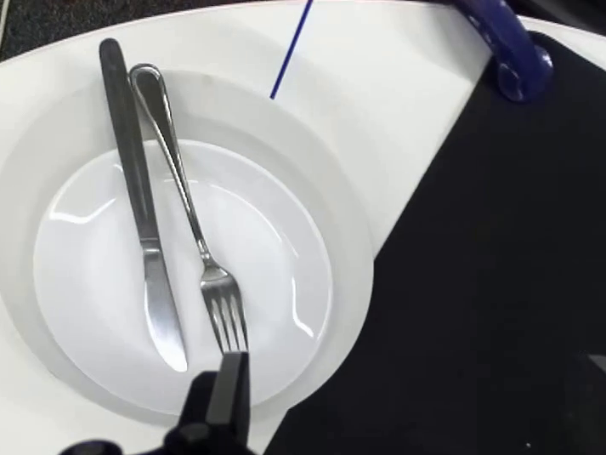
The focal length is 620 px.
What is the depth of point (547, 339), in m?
0.422
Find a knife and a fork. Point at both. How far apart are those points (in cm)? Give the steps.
Knife: pixel (166, 331), depth ≈ 40.7 cm
Fork: pixel (218, 284), depth ≈ 39.6 cm
Gap in the image plane ≈ 4.7 cm
Depth gap = 40.7 − 39.6 = 1.1 cm
Distance = √(gap in the image plane² + depth gap²) = √(4.7² + 1.1²) = 4.8 cm
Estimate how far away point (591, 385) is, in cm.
15.3
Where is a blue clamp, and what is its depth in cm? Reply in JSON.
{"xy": [524, 61], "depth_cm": 33.0}
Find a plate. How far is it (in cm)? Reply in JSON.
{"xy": [263, 237], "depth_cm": 38.6}
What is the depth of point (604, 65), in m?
0.348
